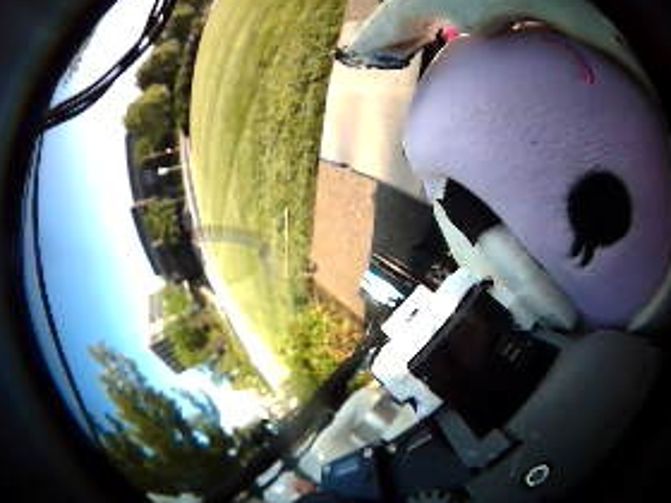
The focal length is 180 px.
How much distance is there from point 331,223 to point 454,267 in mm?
1326

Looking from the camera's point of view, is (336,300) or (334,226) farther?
(336,300)

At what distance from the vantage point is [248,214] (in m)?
3.220

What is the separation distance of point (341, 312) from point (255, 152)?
2.444 meters

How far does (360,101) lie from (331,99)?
142mm

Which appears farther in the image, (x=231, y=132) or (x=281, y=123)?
(x=231, y=132)

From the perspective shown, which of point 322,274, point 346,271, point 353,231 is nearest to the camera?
point 353,231

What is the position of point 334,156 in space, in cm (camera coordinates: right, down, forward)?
(-1.0, -37.9, 67.1)

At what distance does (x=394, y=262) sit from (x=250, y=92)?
9.756 ft

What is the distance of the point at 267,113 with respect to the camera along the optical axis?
67.94 inches

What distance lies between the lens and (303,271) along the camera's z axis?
2.421m

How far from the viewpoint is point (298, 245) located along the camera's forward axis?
2235 millimetres

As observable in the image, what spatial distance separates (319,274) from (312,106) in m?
1.741

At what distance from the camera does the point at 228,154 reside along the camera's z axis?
308.0 cm

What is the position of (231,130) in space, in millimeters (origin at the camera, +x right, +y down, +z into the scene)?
(-2006, -2180, 2675)

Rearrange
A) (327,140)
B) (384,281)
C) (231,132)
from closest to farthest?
(384,281), (327,140), (231,132)

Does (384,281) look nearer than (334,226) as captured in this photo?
Yes

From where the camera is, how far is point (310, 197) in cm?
173.1

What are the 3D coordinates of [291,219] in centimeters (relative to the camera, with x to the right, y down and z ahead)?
(-53.3, -37.9, 212.5)

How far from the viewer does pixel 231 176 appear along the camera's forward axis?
3.292 metres

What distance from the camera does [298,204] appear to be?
1912mm

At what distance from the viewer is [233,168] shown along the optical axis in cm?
307.7

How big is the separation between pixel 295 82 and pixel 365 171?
150.5cm
